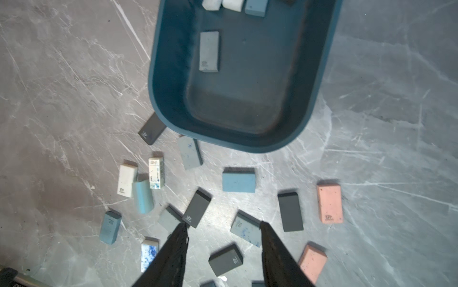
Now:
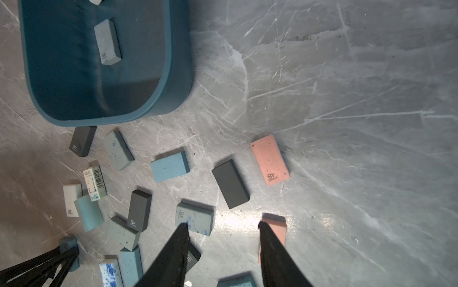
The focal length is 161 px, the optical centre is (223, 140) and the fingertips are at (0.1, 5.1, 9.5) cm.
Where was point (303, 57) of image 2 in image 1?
[380, 134]
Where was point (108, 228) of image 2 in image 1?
[159, 215]
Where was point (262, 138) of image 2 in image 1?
[331, 186]
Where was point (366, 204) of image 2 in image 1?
[390, 255]
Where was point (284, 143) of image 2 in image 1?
[343, 194]
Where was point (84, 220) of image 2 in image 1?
[139, 203]
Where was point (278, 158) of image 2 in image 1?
[338, 206]
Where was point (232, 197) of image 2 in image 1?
[290, 224]
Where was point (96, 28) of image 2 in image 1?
[203, 34]
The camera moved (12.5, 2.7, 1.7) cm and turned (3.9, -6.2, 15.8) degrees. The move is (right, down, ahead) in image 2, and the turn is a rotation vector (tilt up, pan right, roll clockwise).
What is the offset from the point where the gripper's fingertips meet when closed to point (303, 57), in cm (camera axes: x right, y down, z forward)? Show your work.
Match in image 1: (380, 134)
Lens distortion: small
Without the rotation = (380, 134) rotated by (-3.9, 6.2, -15.8) degrees = (409, 95)
Parallax in x = 409 - 303 = 106 px
Pixels from centre = 409 - 223 = 186 px
Depth = (focal length · move right - pixels from centre · move ahead) / parallax = (161 · 12.5 - 186 · 1.7) / 106 = (2012.5 - 316.2) / 106 = 1696.3 / 106 = 16.0 cm
Right of the camera ≈ 7.9 cm
Down from the camera ≈ -7.6 cm
Offset = (right, down, depth) - fingertips = (7.9, -7.6, 16.0) - (0.1, 5.1, 9.5) = (7.8, -12.7, 6.5) cm
Would the fingertips close on that exact spot? no
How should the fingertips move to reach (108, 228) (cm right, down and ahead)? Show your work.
Match in image 1: (159, 215)
Lens distortion: small
Without the rotation = (159, 215) rotated by (-3.9, 6.2, -15.8) degrees = (200, 239)
Parallax in x = 200 - 108 = 92 px
Pixels from centre = 200 - 223 = -23 px
Depth = (focal length · move right - pixels from centre · move ahead) / parallax = (161 · 12.5 - (-23) · 1.7) / 92 = (2012.5 - (-39.1)) / 92 = 2051.6 / 92 = 22.3 cm
Right of the camera ≈ -16.1 cm
Down from the camera ≈ 11.4 cm
Offset = (right, down, depth) - fingertips = (-16.1, 11.4, 22.3) - (0.1, 5.1, 9.5) = (-16.2, 6.3, 12.8) cm
Would the fingertips close on that exact spot? no
